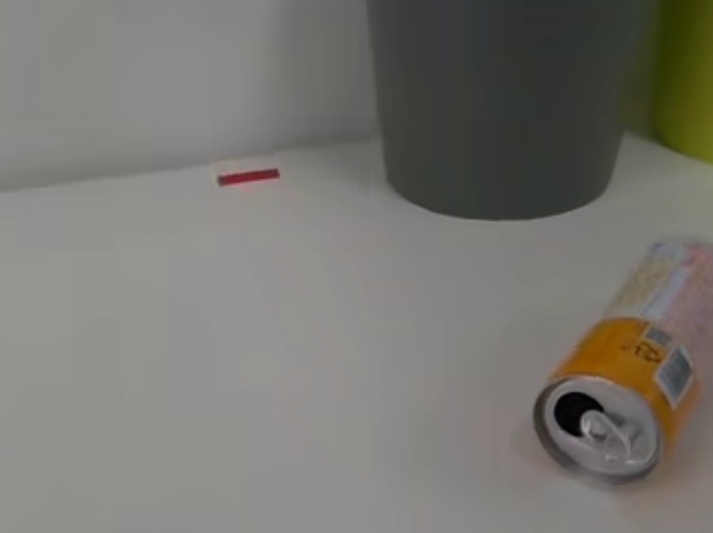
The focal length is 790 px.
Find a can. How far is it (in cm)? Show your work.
Position in the image: (631, 387)
Edge pixels: (596, 326), (700, 395)
Size in the image = √((700 − 596)² + (395 − 326)²) = 125 px
True size ≈ 4.8 cm
Distance = focal length × true size / size in the image = 790 × 4.8 / 125 = 30.3 cm
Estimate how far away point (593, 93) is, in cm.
46.4
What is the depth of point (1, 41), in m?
0.548
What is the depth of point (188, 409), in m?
0.374
